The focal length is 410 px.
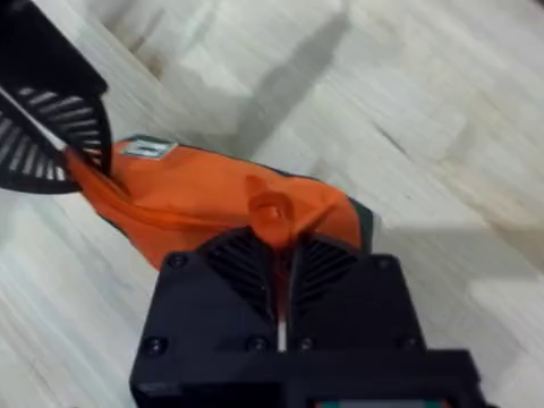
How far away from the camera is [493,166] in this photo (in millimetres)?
288

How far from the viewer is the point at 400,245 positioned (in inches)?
11.74

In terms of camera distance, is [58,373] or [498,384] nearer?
[498,384]

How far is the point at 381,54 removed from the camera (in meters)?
0.308

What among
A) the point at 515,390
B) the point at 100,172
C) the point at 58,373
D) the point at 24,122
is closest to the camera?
the point at 24,122

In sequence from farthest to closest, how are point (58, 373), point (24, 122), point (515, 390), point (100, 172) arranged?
point (58, 373), point (515, 390), point (100, 172), point (24, 122)

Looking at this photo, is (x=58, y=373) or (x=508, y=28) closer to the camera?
(x=508, y=28)

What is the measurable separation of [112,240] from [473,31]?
0.322 meters

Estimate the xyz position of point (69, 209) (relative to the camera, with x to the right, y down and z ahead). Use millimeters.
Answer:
(-174, 4, 358)

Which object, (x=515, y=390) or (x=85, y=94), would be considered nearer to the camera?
(x=85, y=94)

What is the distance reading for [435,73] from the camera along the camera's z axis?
0.981 feet

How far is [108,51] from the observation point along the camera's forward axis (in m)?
0.359

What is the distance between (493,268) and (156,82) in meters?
0.296

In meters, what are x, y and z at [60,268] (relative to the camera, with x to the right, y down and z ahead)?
(-0.180, 0.055, 0.357)

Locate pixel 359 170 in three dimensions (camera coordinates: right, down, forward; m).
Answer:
(0.065, -0.025, 0.307)

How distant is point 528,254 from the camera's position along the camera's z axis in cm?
28.0

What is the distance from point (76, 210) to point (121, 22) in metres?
0.167

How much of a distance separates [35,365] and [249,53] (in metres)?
0.316

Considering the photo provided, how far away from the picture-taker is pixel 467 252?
0.289 m

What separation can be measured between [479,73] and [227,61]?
191 millimetres

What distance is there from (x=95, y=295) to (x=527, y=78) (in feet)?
1.211

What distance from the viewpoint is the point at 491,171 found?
0.288 m

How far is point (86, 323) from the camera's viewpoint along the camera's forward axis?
0.348 m
